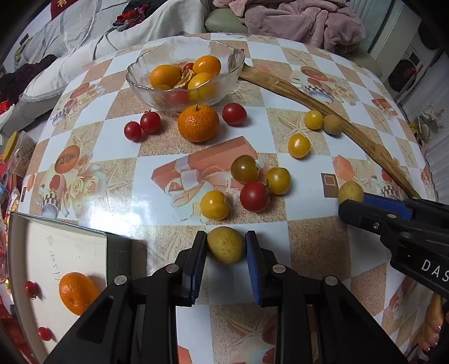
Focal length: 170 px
If the photo is cropped starting at the lower edge, would the yellow tomato at (298, 143) be removed before the round yellow-green fruit at (225, 242)? no
Taking image rows numbered from the top, is the row of the round yellow-green fruit at (225, 242) minus the row of the yellow tomato at (298, 143) negative or positive? positive
If a detector's box slid from the yellow tomato at (298, 143) onto the round yellow-green fruit at (225, 242) by mistake, did it slide left or right? left
Interpolating halfway from the yellow tomato at (298, 143) toward the round yellow-green fruit at (225, 242), is the new point to the left or right of where you started? left
